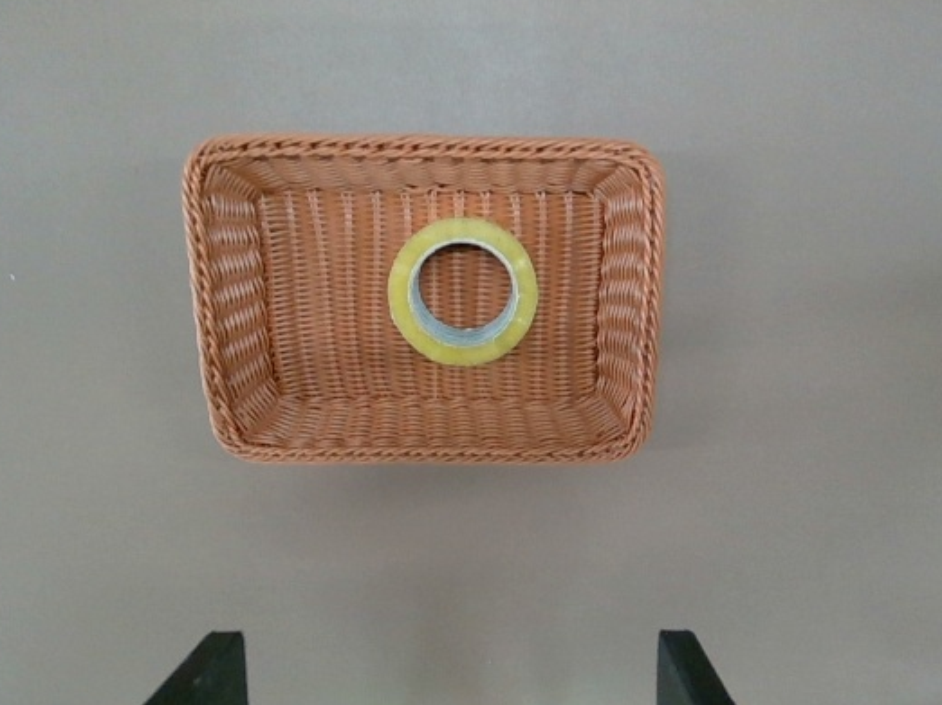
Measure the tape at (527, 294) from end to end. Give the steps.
Real span ≈ 11.3 cm
Opposite edges: (388, 292), (538, 292)
Span in the image = 538 - 388 = 150 px
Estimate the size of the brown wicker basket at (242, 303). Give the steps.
Real span ≈ 34.5 cm
Opposite edges: (193, 298), (661, 298)
Span in the image = 661 - 193 = 468 px
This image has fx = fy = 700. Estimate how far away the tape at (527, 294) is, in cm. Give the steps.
Distance from the camera = focal length · real span / span in the image = 700 · 11.3 / 150 = 52.7 cm
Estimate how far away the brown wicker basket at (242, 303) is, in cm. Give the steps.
Distance from the camera = focal length · real span / span in the image = 700 · 34.5 / 468 = 51.6 cm
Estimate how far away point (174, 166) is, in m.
0.55
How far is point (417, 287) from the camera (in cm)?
55.4
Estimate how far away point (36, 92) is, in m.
0.53
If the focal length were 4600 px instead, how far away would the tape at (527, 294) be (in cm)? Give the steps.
Distance from the camera = focal length · real span / span in the image = 4600 · 11.3 / 150 = 346.5 cm
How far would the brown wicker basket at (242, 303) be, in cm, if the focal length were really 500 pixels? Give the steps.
Distance from the camera = focal length · real span / span in the image = 500 · 34.5 / 468 = 36.9 cm
